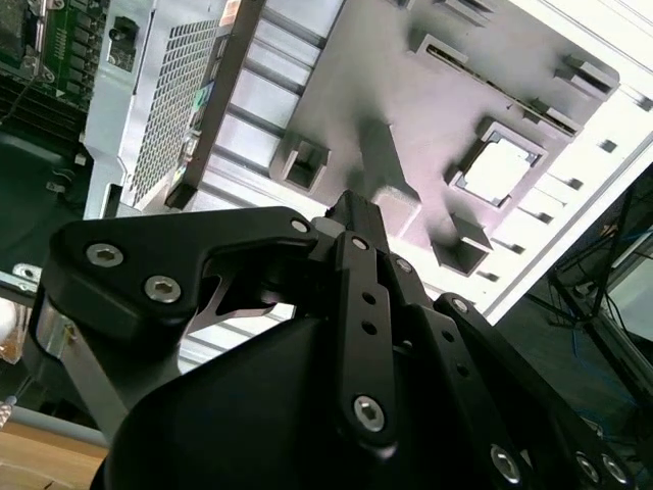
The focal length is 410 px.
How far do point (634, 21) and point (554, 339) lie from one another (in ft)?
5.00

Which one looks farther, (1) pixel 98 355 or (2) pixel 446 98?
(2) pixel 446 98

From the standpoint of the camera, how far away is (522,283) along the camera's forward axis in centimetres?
42.6

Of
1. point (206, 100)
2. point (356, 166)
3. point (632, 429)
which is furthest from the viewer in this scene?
point (632, 429)

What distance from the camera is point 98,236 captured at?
3.16 inches

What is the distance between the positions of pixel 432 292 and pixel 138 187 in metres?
0.31

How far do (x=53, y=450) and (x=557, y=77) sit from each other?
108.8 centimetres

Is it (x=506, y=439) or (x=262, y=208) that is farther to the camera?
(x=262, y=208)

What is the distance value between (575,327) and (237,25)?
1.14 metres

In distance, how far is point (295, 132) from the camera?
0.34 metres

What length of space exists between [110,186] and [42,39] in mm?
177

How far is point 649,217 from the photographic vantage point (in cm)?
124.7

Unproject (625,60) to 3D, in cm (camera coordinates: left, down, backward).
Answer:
(-23.3, -14.0, -30.9)

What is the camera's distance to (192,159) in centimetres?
34.3

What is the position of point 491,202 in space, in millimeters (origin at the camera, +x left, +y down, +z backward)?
(-147, -35, -357)

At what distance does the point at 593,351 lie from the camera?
1583mm

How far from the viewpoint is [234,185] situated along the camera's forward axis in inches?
14.89

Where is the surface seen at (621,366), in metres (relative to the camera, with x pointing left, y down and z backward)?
(-0.706, 0.298, -0.950)

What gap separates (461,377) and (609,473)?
0.03 metres

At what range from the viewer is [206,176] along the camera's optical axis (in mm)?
374

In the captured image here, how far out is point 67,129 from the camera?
33.2cm

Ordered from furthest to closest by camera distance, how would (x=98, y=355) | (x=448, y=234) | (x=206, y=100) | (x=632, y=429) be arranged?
(x=632, y=429), (x=448, y=234), (x=206, y=100), (x=98, y=355)
